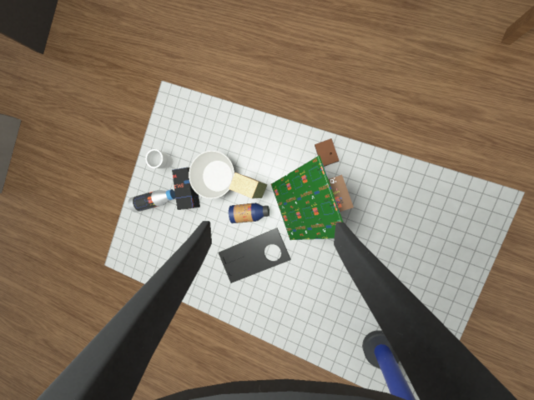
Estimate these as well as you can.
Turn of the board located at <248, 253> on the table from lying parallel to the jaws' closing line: 24°
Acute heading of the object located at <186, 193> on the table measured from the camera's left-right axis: 82°
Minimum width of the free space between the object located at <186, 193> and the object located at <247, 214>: 10.1cm
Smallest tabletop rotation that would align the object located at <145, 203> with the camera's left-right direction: 14°
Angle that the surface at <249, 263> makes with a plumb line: 90°
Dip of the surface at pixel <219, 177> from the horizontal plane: 0°
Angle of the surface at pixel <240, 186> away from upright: 90°
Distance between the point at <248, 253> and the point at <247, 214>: 12.1cm
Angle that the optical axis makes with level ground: 80°
